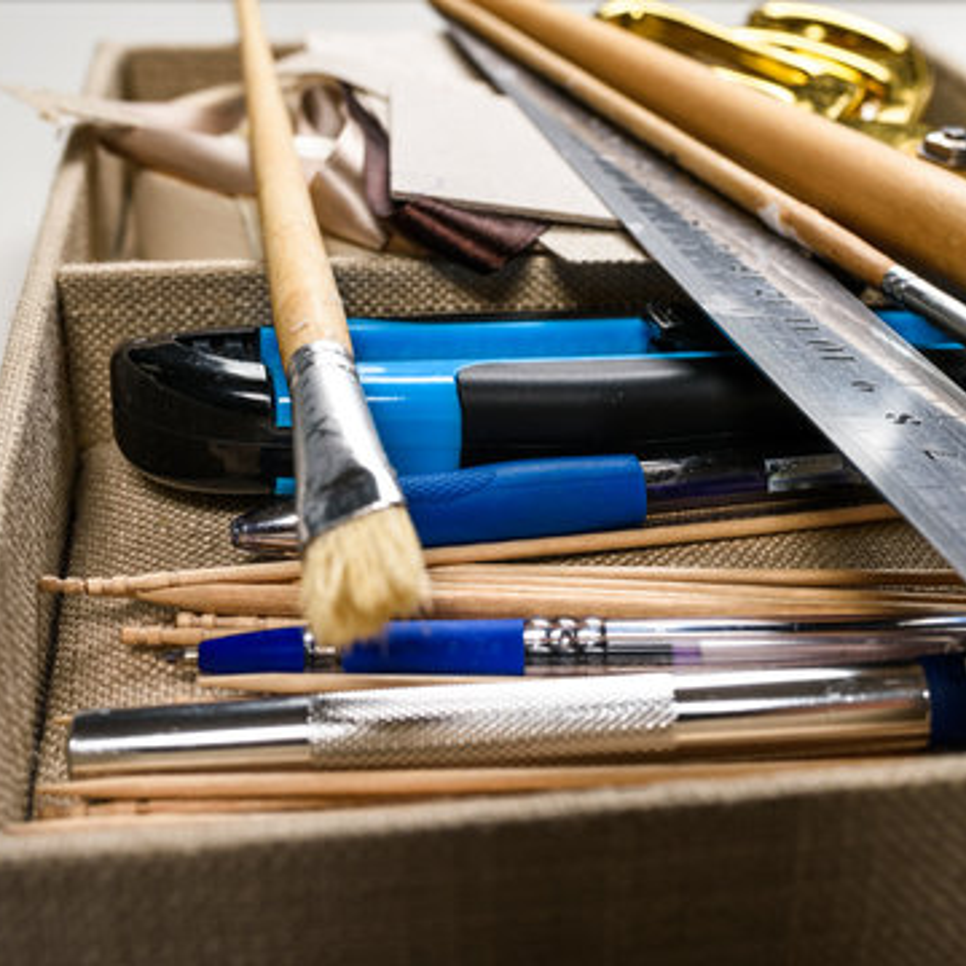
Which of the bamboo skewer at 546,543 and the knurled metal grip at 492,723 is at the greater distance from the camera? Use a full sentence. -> Of the bamboo skewer at 546,543 and the knurled metal grip at 492,723, the camera is farther from the bamboo skewer.
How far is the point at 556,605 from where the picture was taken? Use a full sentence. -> The camera depth at the point at 556,605 is 28.3 centimetres.
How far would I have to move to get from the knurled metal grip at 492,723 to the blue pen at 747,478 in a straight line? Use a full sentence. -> The segment joining the knurled metal grip at 492,723 and the blue pen at 747,478 has a length of 7.2 centimetres.
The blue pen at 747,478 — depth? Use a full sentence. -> The distance between the lens and the blue pen at 747,478 is 31.8 centimetres.
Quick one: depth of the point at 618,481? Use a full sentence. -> From the viewpoint of this photo, the point at 618,481 is 31.0 centimetres away.
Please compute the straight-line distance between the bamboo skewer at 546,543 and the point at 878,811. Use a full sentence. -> The real-world distance between the bamboo skewer at 546,543 and the point at 878,811 is approximately 7.7 centimetres.
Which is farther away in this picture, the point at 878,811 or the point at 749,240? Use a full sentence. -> In this photo, of the point at 878,811 and the point at 749,240, the more distant one is the point at 749,240.
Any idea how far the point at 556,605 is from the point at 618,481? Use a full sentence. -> The distance of the point at 556,605 from the point at 618,481 is about 3.2 centimetres.
